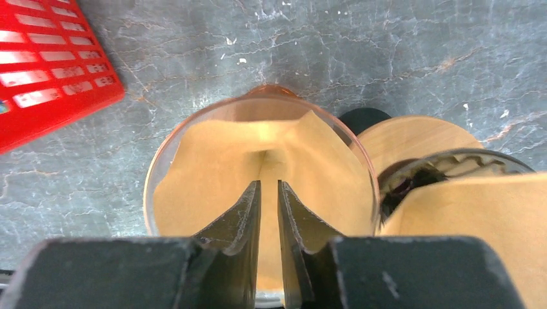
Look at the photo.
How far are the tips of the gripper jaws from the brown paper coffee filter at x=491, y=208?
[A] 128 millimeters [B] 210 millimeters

[A]

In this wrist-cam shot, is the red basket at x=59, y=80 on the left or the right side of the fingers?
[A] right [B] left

[B]

